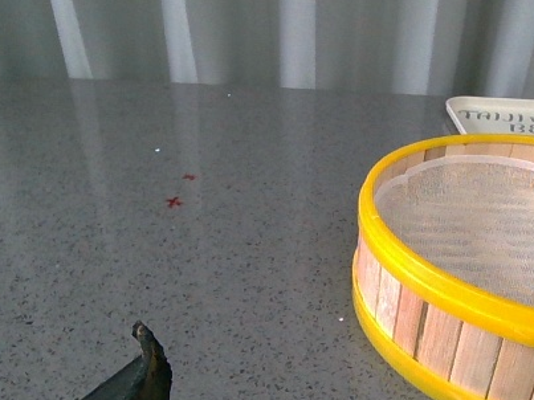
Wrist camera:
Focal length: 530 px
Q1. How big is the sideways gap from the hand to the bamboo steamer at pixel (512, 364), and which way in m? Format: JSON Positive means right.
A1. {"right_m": 0.065}

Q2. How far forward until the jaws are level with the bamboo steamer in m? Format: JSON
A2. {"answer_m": 0.093}

